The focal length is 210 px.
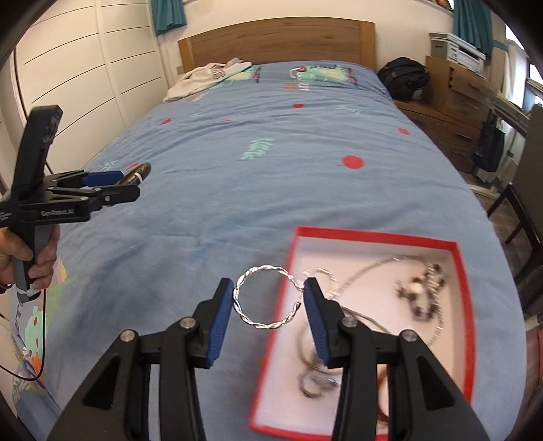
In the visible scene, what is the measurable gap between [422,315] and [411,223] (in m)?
0.135

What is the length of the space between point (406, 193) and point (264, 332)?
0.301 m

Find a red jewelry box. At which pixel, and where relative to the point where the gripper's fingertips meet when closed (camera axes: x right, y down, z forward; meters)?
(370, 236), offset (0.110, -0.028, 0.079)

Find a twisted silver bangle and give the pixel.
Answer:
[261, 326]

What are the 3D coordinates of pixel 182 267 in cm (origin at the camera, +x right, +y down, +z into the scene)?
(-10.7, 4.9, 24.2)

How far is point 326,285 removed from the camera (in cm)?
21.3

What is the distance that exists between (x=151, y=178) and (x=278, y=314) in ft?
1.301

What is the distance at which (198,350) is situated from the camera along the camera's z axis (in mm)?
66

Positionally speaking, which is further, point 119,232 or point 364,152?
point 364,152

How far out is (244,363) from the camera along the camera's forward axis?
0.166 metres

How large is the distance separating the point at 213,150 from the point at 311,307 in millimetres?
433

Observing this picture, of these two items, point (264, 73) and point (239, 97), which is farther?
point (264, 73)

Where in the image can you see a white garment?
(207, 80)

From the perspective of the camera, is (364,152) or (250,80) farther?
(250,80)

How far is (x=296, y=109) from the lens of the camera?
1.937 ft

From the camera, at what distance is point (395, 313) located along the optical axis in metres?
0.176

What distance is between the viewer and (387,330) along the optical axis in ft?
0.548

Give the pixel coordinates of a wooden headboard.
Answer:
(278, 37)

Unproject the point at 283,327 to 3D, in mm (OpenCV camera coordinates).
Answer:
(15, 98, 190)

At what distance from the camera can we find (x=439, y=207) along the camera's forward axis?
0.849 ft

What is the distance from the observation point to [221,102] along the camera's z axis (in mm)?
761
